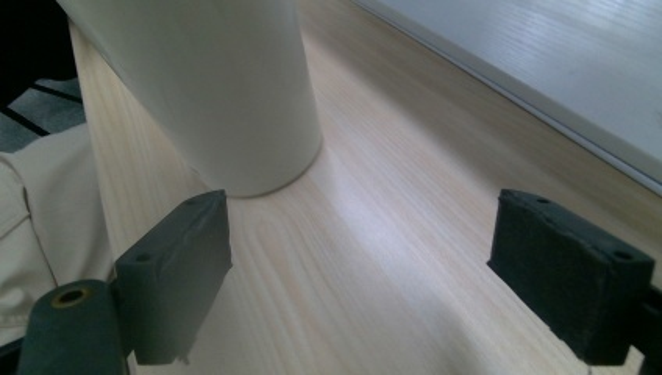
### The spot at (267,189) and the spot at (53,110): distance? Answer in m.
1.811 meters.

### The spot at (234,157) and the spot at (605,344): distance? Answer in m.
0.139 meters.

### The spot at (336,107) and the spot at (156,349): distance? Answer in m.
0.172 meters.

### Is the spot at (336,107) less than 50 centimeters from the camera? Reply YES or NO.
YES.

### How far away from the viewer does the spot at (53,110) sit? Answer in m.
1.494 meters.

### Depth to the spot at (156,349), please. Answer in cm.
6.7 centimeters.

